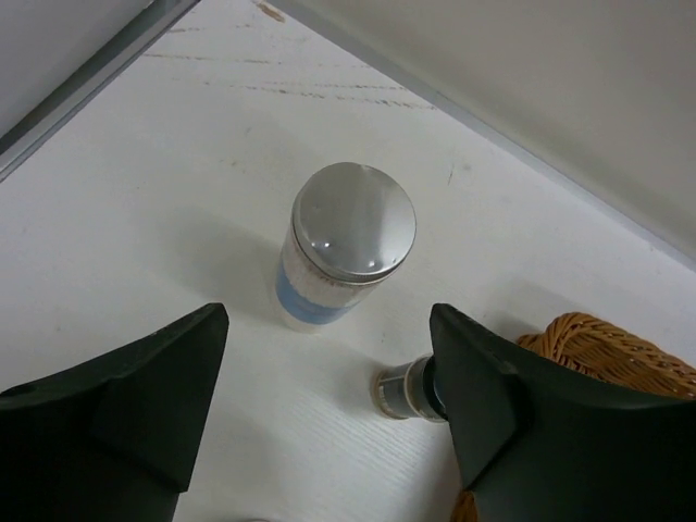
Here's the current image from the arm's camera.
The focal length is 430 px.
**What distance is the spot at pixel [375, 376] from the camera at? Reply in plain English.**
Estimated at 32.5 centimeters.

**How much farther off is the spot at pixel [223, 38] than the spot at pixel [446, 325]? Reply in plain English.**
It's 26.5 centimeters farther away.

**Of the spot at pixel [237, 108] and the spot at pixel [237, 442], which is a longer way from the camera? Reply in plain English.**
That would be the spot at pixel [237, 108].

